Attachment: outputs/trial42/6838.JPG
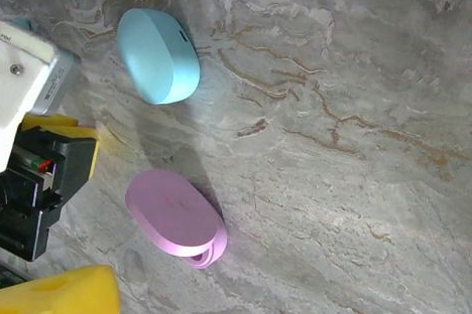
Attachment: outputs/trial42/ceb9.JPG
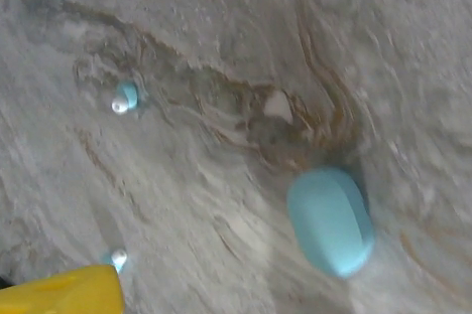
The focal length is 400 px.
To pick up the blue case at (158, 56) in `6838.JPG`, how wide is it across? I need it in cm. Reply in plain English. A grasp on the blue case at (158, 56) in `6838.JPG` requires a jaw opening of about 4.2 centimetres.
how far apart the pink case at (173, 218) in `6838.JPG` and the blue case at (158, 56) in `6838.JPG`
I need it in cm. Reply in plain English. distance from the pink case at (173, 218) in `6838.JPG` to the blue case at (158, 56) in `6838.JPG` is roughly 9.0 centimetres
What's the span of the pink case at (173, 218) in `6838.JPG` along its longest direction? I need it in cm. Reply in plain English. In real life, the pink case at (173, 218) in `6838.JPG` is about 7.0 centimetres long.
